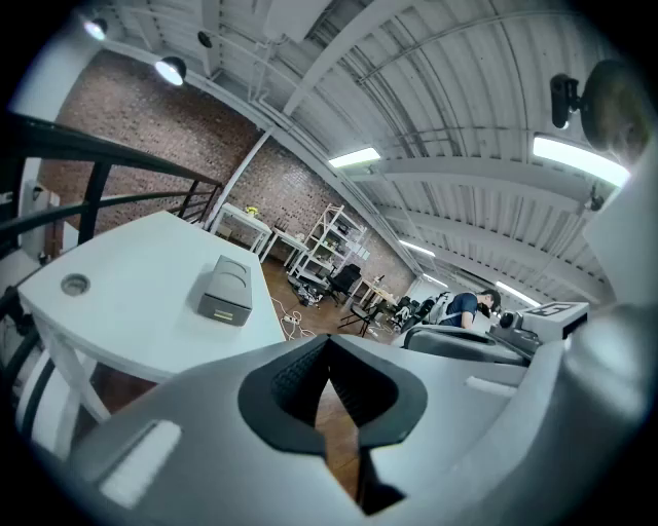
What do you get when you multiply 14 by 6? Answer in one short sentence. Multiplying 14 by 6 gives 84.
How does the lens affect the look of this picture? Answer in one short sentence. The wide fisheye lens bends straight lines and leaves dark corners around the image.
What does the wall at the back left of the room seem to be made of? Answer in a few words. Reddish-brown brick
Please tell me the depth of pixel (197, 320) as seen from the camera. (Unit: m) 0.27m.
The box at (226, 290) nearer to the lens than pixel (279, 214)? Yes.
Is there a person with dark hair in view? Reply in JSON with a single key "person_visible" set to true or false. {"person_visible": true}
Find which of pixel (340, 210) and pixel (290, 288) lies farther from the camera. Pixel (340, 210).
